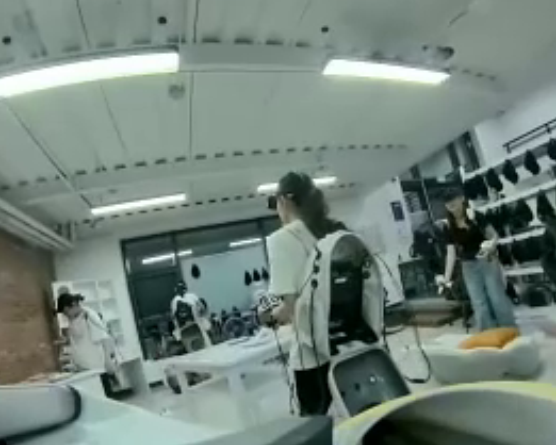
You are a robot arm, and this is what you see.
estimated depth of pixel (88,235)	4.8 m
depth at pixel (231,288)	4.8 m
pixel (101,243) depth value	4.8 m
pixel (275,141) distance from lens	4.1 m
